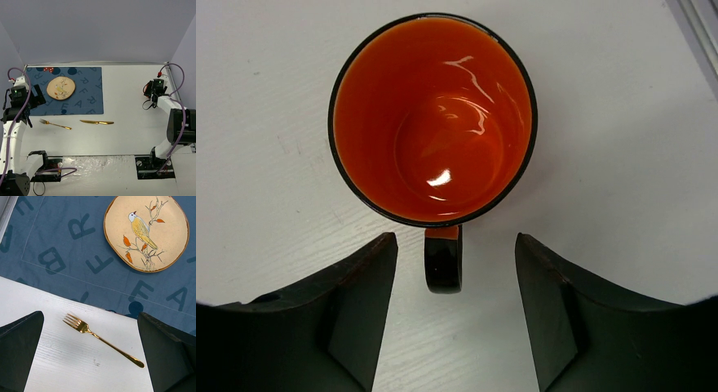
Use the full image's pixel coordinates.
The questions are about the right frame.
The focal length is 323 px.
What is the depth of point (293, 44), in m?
0.229
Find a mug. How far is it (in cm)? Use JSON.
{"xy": [432, 118], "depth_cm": 21.4}
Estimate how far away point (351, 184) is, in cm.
13.4
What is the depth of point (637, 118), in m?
0.212
